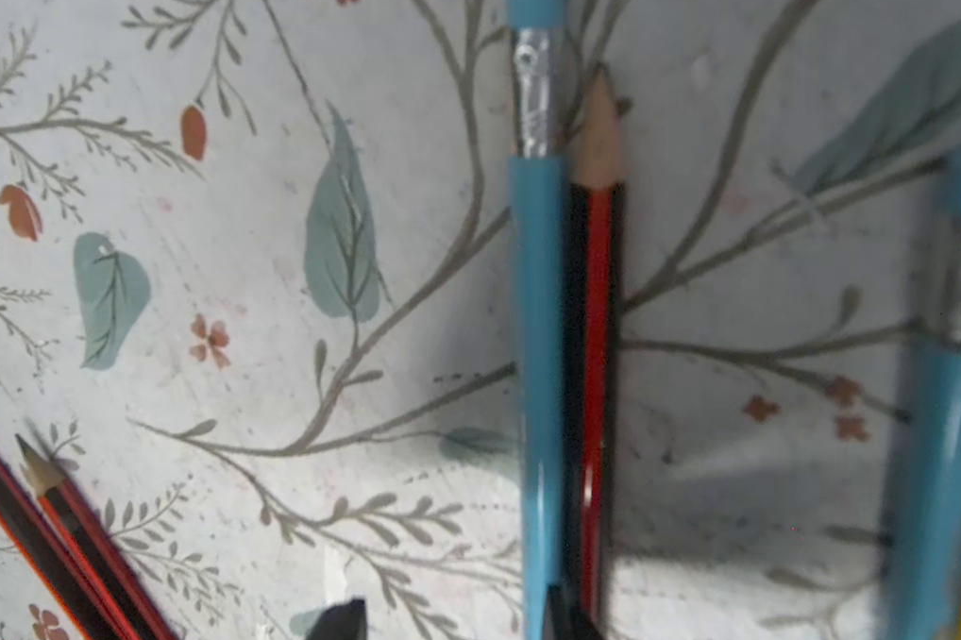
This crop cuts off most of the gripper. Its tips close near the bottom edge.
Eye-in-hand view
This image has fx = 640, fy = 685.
> How far would my fingertips travel in a straight line to get to the red-and-black pencil located at 49,558? Answer in cm. Answer in JSON.
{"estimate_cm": 13.2}
